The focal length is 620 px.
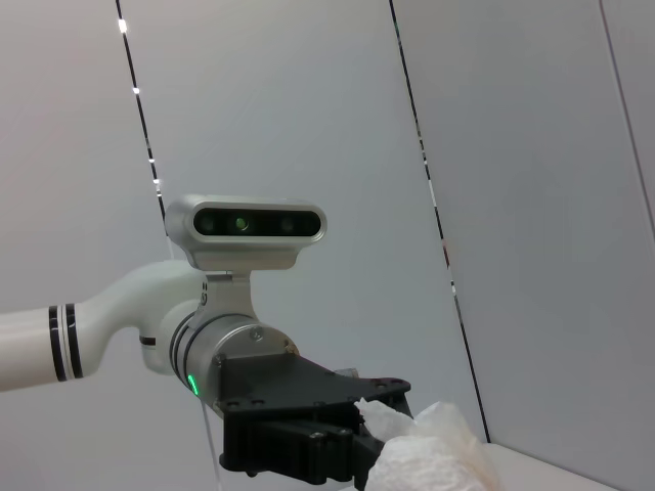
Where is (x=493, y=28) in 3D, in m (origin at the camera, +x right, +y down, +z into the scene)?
(0.191, -0.263, 0.750)

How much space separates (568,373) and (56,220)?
2.199 feet

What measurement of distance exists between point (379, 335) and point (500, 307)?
7.32 inches

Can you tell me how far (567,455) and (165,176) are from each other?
0.642 metres

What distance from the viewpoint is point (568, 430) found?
30.51 inches

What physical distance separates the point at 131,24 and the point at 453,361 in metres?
0.678

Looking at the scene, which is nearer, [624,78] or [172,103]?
[624,78]

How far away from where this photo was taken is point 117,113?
0.840 meters

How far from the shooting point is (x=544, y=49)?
2.216ft

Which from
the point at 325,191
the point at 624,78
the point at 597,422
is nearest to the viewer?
the point at 624,78

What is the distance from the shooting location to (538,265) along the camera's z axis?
76.1 cm

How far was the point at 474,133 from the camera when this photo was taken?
32.72 inches

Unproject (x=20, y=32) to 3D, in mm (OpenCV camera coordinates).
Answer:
(-406, -278, 809)

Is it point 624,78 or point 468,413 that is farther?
point 468,413

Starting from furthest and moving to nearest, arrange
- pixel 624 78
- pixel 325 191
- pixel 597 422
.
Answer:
pixel 325 191 > pixel 597 422 > pixel 624 78

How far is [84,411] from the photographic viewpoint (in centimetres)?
80.8

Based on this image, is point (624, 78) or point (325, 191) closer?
point (624, 78)

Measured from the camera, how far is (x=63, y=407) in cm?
80.1

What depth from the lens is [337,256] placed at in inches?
36.38

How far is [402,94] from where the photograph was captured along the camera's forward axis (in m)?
0.968

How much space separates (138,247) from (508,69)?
52.5 cm

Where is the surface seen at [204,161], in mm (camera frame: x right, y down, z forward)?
(-184, -121, 875)

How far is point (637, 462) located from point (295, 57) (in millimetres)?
687
